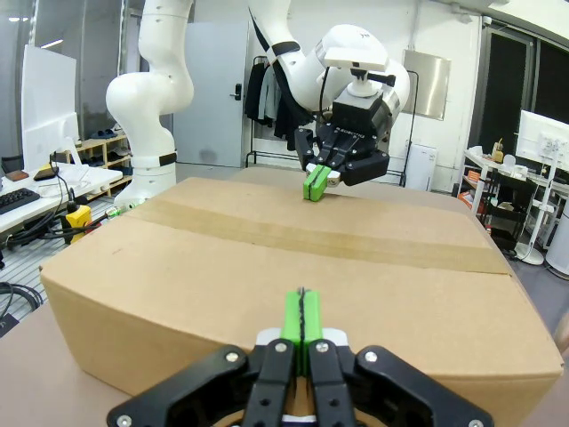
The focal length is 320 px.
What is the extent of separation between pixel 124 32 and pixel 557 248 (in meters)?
4.958

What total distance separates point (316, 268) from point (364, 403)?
0.404 ft

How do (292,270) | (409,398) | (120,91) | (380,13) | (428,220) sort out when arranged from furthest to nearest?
(380,13)
(120,91)
(428,220)
(292,270)
(409,398)

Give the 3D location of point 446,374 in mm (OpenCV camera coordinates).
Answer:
(79, 75, 128)

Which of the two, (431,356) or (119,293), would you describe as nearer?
(431,356)

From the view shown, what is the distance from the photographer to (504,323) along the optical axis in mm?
159

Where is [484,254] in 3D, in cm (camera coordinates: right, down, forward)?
(18.0, 3.0, 24.6)

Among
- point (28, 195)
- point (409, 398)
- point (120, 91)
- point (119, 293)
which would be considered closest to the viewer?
point (409, 398)

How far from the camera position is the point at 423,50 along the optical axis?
11.000ft

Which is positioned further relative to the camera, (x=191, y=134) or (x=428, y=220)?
(x=191, y=134)

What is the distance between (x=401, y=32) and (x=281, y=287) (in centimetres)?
424.4

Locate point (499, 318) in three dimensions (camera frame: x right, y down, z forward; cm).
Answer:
(13.9, 6.2, 16.5)

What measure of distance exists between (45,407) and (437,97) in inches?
171.04

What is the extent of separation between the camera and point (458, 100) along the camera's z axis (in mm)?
3486

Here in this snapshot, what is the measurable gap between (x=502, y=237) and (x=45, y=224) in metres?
3.196

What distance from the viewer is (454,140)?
368.0 centimetres

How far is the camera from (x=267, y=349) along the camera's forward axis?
0.339 feet

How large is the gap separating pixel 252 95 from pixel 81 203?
3.246 metres

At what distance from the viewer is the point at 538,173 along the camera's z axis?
239.5 cm

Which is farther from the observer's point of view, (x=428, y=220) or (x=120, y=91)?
(x=120, y=91)

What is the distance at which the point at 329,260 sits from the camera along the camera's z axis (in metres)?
0.226

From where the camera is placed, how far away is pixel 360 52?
34.0cm

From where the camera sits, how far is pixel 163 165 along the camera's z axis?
71.3 centimetres
